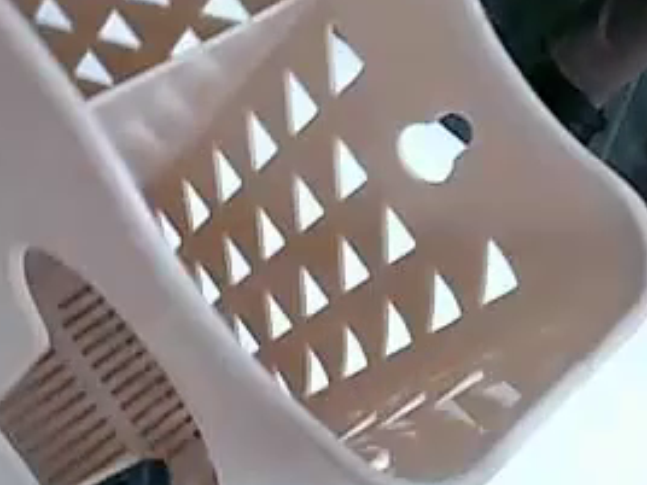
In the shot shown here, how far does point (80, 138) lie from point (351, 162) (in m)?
0.115

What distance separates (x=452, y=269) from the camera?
10.04 inches

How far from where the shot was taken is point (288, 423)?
0.162m

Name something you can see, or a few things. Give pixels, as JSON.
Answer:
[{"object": "brown paper cup", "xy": [92, 406]}]

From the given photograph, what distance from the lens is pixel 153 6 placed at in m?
0.274

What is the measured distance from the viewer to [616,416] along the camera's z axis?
38.1 centimetres

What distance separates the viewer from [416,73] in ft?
0.784

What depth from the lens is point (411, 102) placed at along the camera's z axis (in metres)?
0.242

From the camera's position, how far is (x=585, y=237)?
228 millimetres

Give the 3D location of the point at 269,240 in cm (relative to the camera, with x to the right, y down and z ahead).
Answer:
(-1.4, -0.1, 29.1)

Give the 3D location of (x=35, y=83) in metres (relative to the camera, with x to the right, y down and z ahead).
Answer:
(-0.041, -0.023, 0.155)

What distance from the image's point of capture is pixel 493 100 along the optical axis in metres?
0.230
